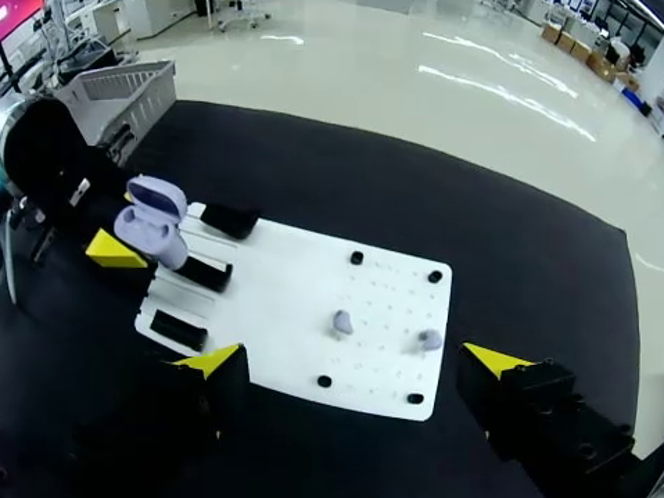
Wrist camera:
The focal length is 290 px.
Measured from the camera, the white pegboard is 25.7 cm away.
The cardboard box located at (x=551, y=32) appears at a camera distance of 324.6 cm.
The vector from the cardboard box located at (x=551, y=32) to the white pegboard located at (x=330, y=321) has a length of 584.3 cm.
